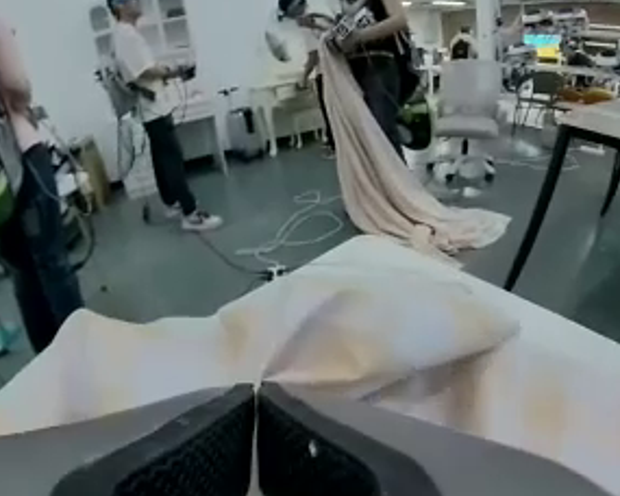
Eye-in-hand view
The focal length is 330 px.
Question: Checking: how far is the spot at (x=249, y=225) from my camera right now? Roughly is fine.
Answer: approx. 2.1 metres

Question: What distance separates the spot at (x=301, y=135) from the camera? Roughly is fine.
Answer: approx. 3.7 metres

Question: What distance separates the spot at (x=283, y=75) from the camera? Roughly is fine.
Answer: approx. 3.4 metres

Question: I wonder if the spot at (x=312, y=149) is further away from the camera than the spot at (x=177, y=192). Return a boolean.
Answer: true

